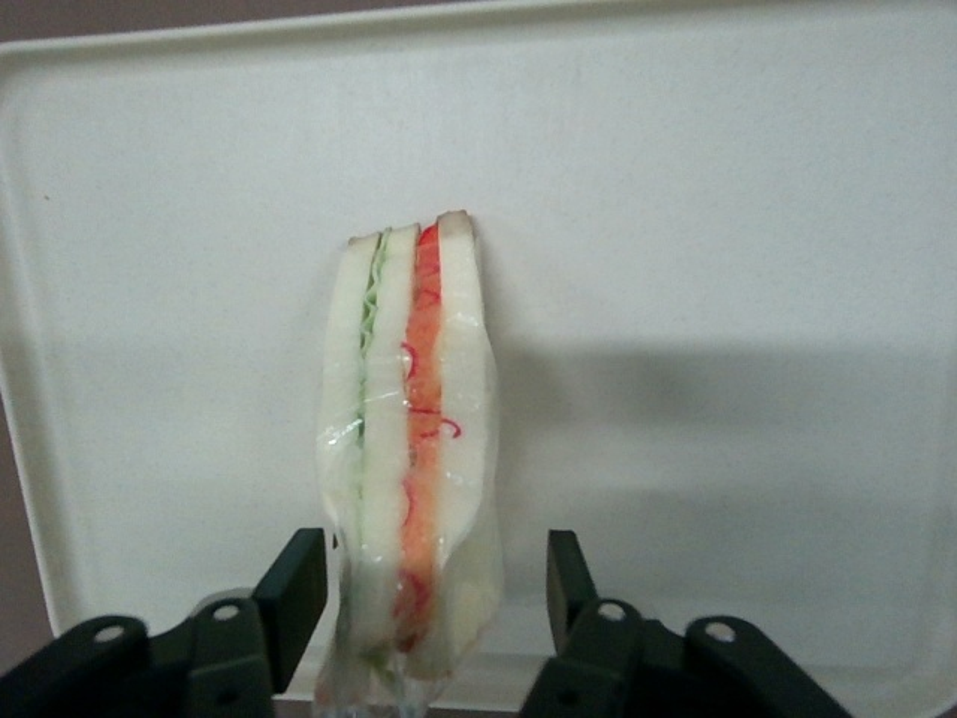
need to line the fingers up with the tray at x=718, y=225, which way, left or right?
right
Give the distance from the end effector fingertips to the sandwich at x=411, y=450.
1.2 inches
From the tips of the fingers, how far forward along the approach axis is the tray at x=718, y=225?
2.1 inches
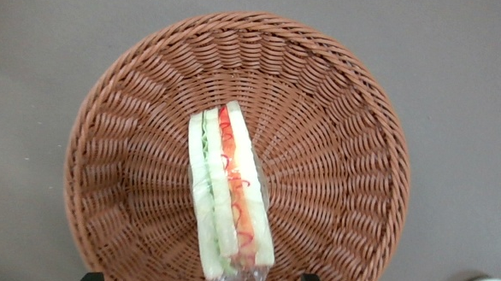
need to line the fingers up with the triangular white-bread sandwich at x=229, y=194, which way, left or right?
right
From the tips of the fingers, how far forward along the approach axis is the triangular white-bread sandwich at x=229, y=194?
3.0 inches
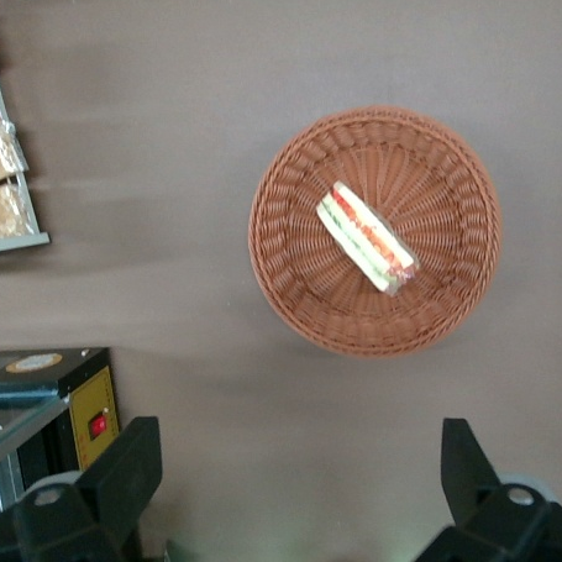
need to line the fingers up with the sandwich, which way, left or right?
right
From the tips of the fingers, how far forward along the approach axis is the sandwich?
14.3 inches
